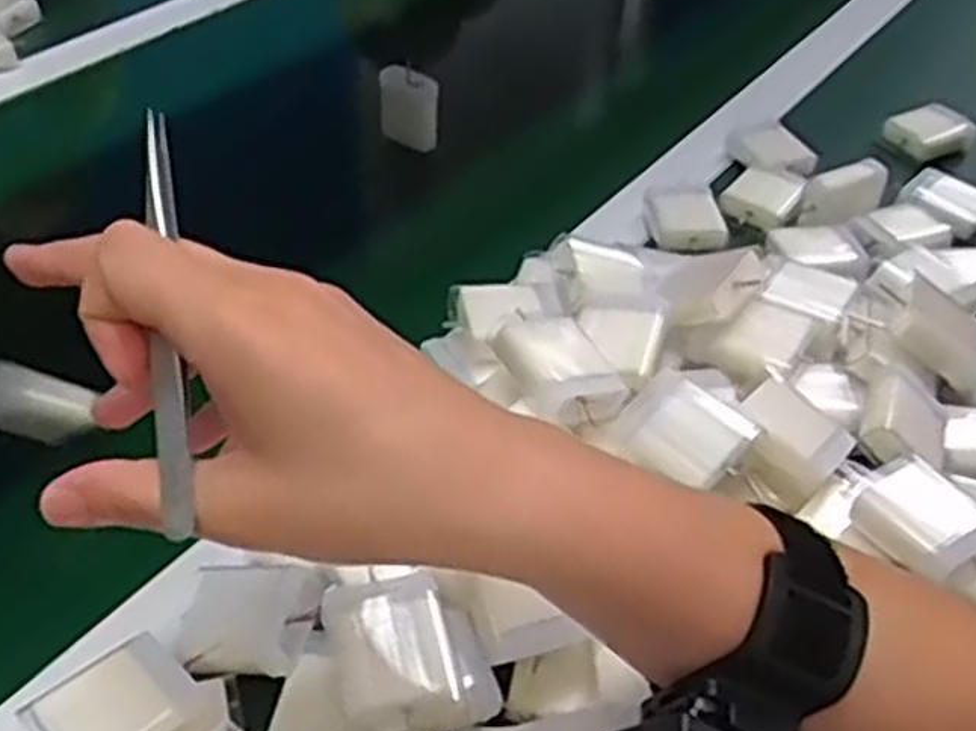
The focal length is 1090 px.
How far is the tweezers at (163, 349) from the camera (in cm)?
29.5
